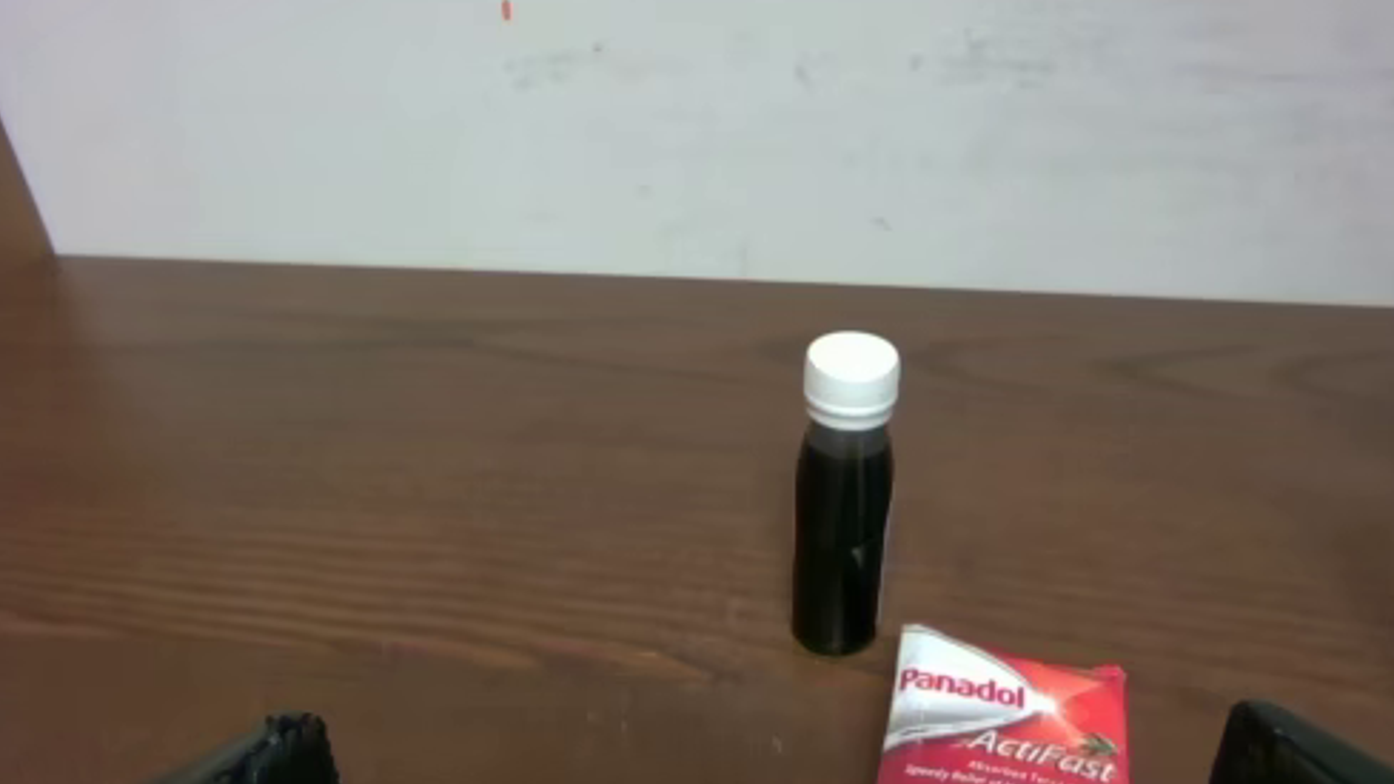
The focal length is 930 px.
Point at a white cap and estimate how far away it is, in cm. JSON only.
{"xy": [850, 363], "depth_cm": 28.5}
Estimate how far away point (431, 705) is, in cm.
31.5
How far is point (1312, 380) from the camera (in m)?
0.51
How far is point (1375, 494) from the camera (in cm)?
42.3
